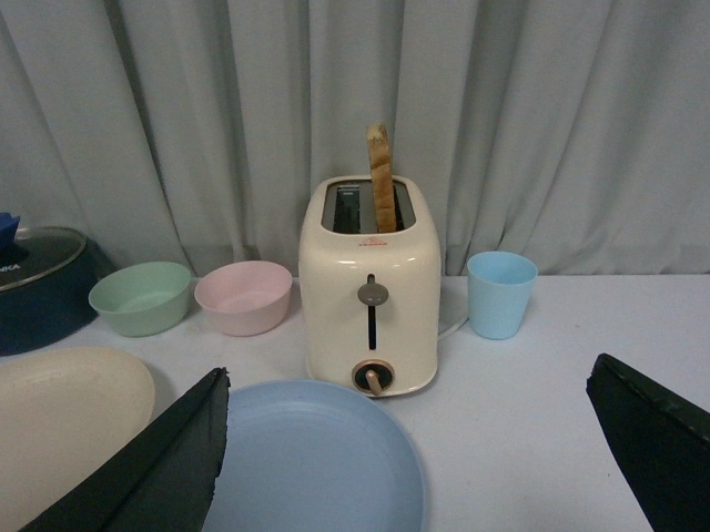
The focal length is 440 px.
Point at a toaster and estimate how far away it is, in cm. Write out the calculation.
Position in the image: (371, 283)
Edge pixels: (301, 285), (439, 285)
Size in pixels = 439 - 301 = 138 px
Physical size ~ 12.2 cm
Distance from the camera = focal length * physical size / size in pixels = 440 * 12.2 / 138 = 38.9 cm
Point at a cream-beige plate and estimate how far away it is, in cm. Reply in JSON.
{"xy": [74, 403], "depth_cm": 43.7}
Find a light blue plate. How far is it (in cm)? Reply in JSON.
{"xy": [318, 459], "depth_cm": 37.7}
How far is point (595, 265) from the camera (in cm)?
61.8
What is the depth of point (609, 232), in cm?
57.5
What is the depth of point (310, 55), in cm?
46.3
